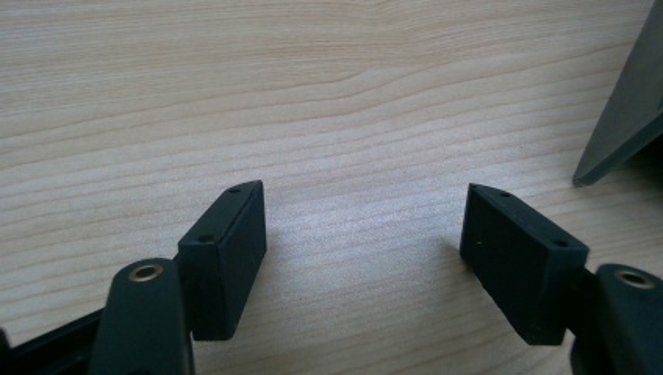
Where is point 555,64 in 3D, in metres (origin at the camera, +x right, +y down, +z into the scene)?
(0.101, -0.056, 0.152)

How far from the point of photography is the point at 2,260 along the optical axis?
105mm

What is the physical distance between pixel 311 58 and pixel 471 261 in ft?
0.351

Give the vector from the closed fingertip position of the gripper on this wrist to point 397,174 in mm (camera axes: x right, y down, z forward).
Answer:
(14, -12, 9)

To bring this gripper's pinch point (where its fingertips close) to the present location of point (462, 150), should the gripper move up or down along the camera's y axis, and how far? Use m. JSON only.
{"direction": "up", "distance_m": 0.021}

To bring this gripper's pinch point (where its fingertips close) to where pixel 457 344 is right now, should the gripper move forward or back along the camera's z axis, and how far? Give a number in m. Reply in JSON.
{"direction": "back", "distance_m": 0.018}

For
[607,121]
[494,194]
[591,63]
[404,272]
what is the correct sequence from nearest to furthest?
[494,194]
[404,272]
[607,121]
[591,63]

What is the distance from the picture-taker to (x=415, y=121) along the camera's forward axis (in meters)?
0.135

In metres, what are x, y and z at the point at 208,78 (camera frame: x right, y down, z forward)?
(-0.052, -0.047, 0.144)

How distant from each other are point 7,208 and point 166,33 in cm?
9.7

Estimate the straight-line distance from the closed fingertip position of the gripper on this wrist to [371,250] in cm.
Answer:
1.4

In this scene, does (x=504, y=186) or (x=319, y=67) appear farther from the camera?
(x=319, y=67)

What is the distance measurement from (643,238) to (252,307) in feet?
0.419

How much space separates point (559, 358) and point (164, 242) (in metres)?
0.119

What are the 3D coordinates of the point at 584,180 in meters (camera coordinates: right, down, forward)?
(0.087, -0.003, 0.116)

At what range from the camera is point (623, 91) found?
0.427 ft

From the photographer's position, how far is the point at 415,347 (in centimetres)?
9.5

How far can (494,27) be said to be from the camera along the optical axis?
0.165 meters

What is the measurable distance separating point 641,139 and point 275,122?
0.117 m

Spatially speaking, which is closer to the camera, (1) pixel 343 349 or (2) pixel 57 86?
(1) pixel 343 349

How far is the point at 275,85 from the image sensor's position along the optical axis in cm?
14.3

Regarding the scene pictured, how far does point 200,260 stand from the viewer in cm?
6.7

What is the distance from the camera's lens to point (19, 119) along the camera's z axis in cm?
13.2

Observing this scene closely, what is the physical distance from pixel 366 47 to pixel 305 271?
0.349ft

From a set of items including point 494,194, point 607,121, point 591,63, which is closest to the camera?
point 494,194

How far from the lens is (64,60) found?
14.9cm
